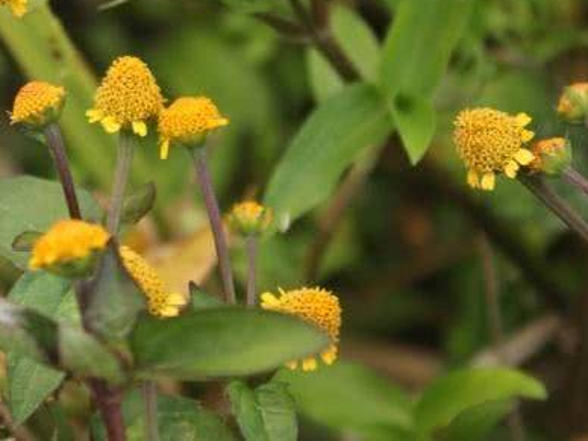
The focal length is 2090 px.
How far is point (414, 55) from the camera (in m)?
0.252
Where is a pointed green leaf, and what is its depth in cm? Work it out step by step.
Location: (220, 343)
Opposite edges: (131, 347), (326, 337)
Apparent size = √((326 − 131)² + (347 − 337)²) = 195 px
Actual size ≈ 1.8 cm
Distance from the camera = focal length × actual size / apparent size = 2090 × 1.8 / 195 = 19.3 cm
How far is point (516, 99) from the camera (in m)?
0.301
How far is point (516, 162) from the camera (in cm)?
21.1
